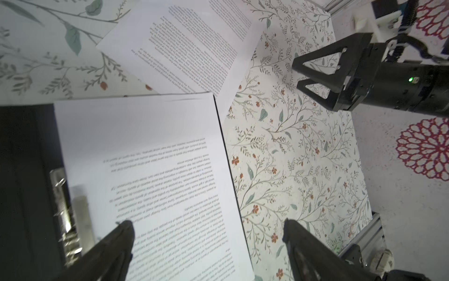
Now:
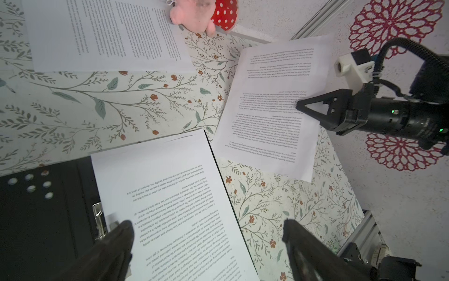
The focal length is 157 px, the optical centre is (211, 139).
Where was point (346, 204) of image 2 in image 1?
[357, 204]
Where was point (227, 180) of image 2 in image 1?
[233, 161]
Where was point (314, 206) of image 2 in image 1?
[324, 203]
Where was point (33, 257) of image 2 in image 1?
out of view
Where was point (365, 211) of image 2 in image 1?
[373, 213]
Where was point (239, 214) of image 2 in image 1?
[242, 202]
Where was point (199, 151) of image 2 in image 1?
[203, 121]
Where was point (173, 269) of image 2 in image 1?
[156, 258]
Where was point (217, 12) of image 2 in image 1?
out of view
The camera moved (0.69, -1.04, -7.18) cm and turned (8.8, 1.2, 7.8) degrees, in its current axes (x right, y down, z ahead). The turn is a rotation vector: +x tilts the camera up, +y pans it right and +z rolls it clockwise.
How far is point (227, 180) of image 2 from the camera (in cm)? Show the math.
Same point in image 1: (233, 161)
Lens distortion: small
With the camera's turn undone = (233, 161) rotated by (-8.8, -1.2, -7.8) degrees = (235, 183)
Parallax in x = 235 - 227 = 8 px, too small to triangulate
Depth ≈ 35.2 cm
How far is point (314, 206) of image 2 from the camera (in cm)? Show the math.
Same point in image 1: (324, 203)
Lens distortion: small
With the camera's turn undone = (324, 203) rotated by (-8.8, -1.2, -7.8) degrees = (336, 215)
Parallax in x = 336 - 314 = 22 px
Pixels from centre = 336 - 211 = 125 px
Depth = (focal length × move right - pixels from centre × move ahead) / parallax = (157 × 0.69 - 125 × (-7.18)) / 22 = (108.33 - (-897.5)) / 22 = 1005.83 / 22 = 45.7 cm
